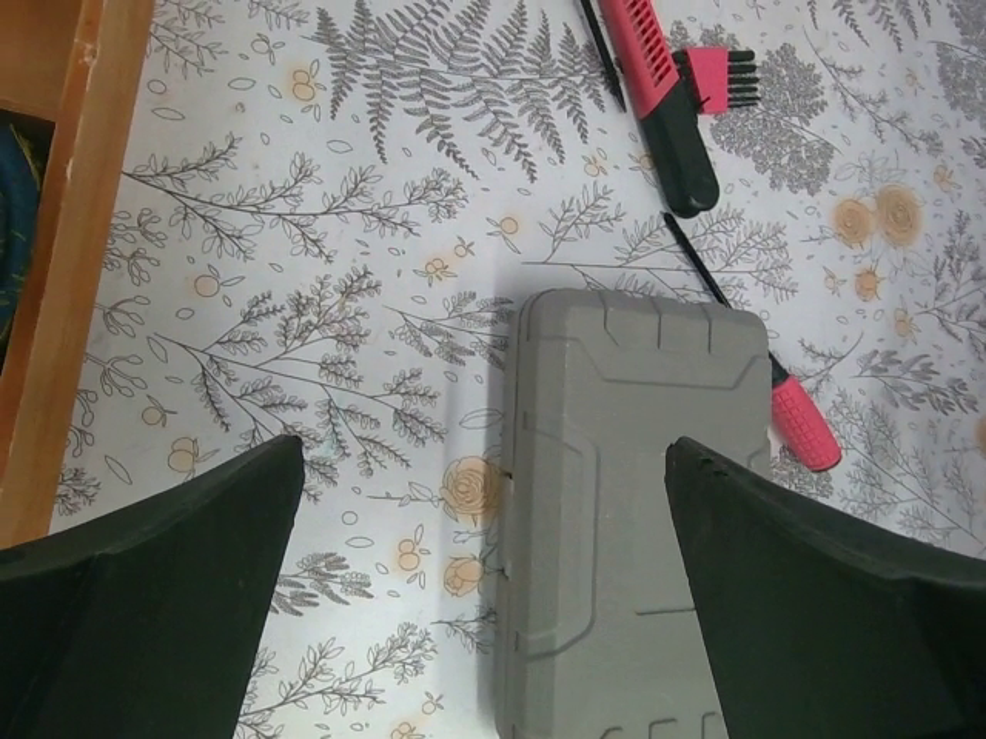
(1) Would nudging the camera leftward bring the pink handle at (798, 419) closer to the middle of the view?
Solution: no
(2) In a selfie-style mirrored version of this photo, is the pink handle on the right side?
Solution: no
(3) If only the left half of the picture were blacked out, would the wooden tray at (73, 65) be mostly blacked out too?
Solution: yes
